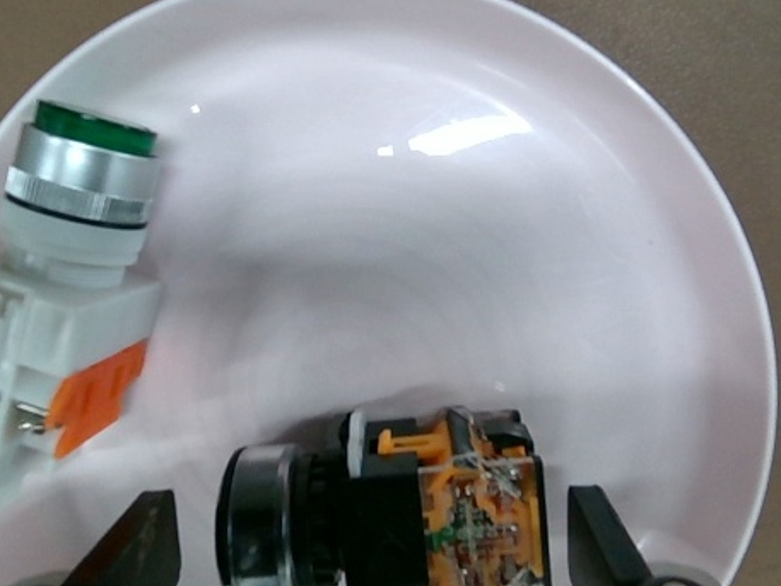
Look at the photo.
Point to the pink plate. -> (669, 171)
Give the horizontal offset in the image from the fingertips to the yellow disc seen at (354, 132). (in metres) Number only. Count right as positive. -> not found
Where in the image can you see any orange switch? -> (395, 521)
